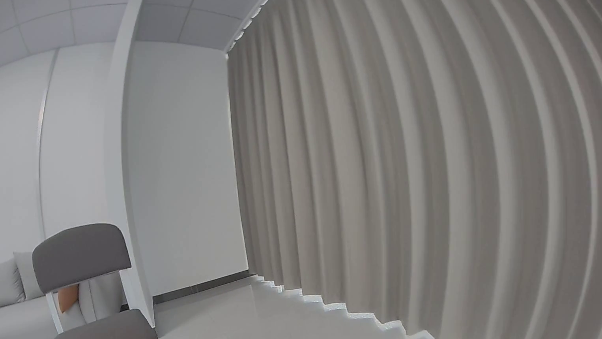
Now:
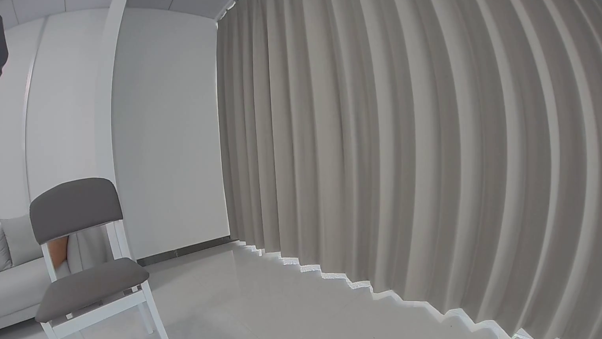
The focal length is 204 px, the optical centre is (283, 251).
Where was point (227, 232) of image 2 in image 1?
[246, 266]
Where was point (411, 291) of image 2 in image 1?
[447, 332]
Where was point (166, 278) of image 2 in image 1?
[183, 317]
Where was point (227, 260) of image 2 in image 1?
[246, 297]
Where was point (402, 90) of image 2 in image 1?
[427, 111]
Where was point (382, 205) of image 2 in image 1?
[413, 240]
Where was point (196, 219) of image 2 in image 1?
[213, 254]
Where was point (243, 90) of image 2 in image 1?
[255, 121]
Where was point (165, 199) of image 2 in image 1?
[181, 235]
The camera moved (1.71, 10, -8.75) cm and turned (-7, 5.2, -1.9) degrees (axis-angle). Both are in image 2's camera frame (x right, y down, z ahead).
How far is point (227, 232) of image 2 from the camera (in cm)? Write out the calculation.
Same point in image 1: (246, 266)
Lens distortion: small
Without the rotation = (246, 266) rotated by (7, -5.2, 1.9) degrees = (226, 240)
Disparity in y = 240 - 232 = 8 px, too small to triangulate
Depth by eye ≈ 245.7 cm
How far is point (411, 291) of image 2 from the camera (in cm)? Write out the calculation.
Same point in image 1: (447, 332)
Lens distortion: too large to triangulate
Depth by eye ≈ 99.6 cm
